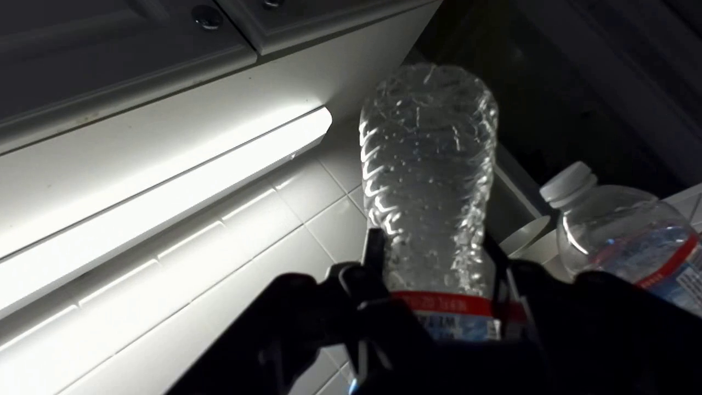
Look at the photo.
bottle position in the image - <428, 165>
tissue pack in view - no
the surface at <428, 183> depth value - 14 cm
